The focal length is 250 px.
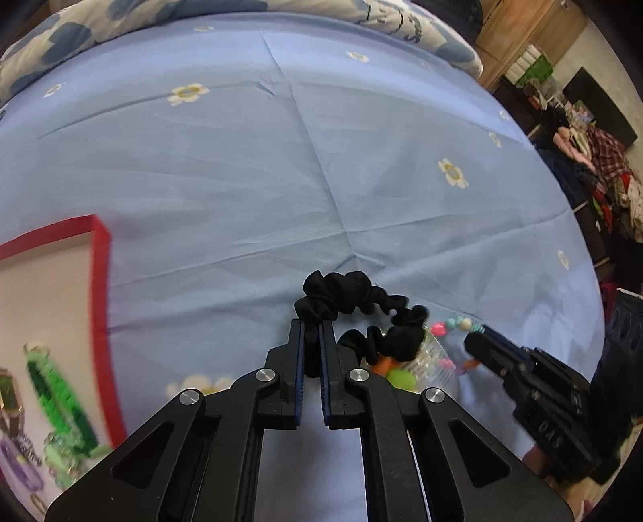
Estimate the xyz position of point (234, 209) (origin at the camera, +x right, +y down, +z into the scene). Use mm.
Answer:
(-53, -39, 166)

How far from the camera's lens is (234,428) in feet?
0.173

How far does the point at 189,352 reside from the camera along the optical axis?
0.125 meters

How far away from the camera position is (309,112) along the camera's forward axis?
227mm

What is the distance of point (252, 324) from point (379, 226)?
0.401 ft

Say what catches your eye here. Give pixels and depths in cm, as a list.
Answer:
- blue flowered bedsheet (281, 161): 19.2 cm
- black scrunchie (358, 297): 13.6 cm
- red-rimmed tray (97, 281): 10.6 cm

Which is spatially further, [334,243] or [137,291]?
[334,243]

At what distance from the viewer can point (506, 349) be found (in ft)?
0.398

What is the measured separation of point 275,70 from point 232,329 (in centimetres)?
31.8

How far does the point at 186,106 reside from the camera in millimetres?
195

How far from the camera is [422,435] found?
57 millimetres

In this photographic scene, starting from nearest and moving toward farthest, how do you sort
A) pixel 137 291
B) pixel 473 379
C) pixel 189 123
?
pixel 137 291 < pixel 473 379 < pixel 189 123

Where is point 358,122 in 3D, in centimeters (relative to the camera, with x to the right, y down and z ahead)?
(5.4, -15.9, 24.2)

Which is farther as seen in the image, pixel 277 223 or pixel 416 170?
pixel 416 170

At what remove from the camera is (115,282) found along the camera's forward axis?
12.7 centimetres

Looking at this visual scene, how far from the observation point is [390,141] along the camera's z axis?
0.799ft

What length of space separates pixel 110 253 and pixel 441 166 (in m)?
0.344

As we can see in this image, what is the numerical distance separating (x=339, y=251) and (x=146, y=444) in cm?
15.7
